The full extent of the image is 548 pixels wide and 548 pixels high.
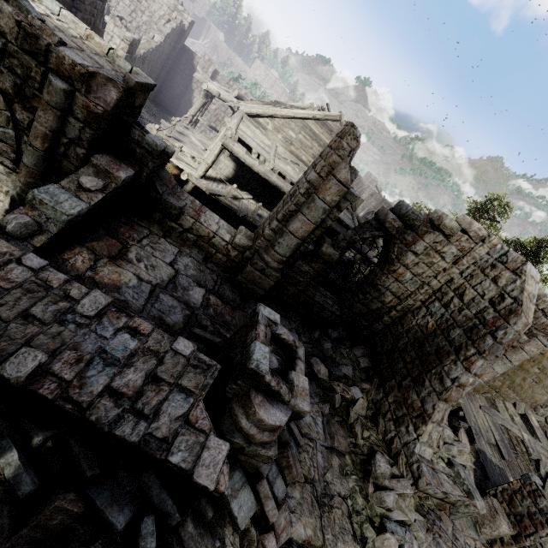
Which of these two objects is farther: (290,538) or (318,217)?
(318,217)

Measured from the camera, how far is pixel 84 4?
11.6 meters

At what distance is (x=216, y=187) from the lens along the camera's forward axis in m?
13.2

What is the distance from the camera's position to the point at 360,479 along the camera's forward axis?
249 inches

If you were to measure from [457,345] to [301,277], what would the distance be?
15.6ft

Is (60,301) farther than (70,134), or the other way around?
(70,134)

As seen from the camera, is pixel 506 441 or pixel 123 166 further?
pixel 506 441

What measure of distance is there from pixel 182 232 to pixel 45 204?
3565mm

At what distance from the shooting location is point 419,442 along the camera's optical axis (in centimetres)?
689

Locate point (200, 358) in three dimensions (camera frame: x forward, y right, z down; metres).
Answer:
(3.89, -1.04, 1.20)

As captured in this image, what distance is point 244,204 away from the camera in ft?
47.0

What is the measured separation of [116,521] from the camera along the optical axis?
3000 mm

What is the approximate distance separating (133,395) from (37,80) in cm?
646

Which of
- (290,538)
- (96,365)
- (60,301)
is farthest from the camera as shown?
(290,538)

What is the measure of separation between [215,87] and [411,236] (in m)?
15.4

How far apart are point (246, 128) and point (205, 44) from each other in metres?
67.6

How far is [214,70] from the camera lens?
2661cm

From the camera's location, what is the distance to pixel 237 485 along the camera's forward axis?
3863 millimetres

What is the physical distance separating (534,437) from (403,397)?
29.2ft

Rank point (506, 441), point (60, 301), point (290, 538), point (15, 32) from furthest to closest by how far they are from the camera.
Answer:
point (506, 441), point (15, 32), point (290, 538), point (60, 301)

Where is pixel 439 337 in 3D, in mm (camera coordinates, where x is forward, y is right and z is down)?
(8008, 4842, 1864)

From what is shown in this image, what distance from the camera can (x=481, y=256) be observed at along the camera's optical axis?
8398 mm

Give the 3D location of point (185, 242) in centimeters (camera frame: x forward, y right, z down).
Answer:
(843, -273, -96)
